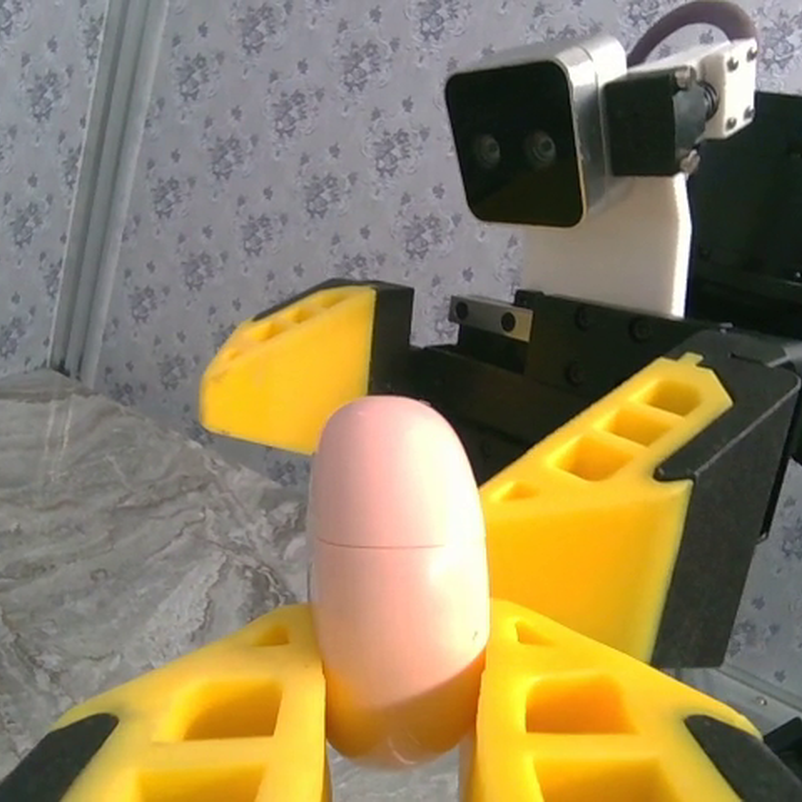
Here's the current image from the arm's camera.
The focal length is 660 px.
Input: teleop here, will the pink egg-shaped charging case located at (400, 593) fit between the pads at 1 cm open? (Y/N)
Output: N
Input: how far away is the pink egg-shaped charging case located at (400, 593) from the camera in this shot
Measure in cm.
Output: 7.2
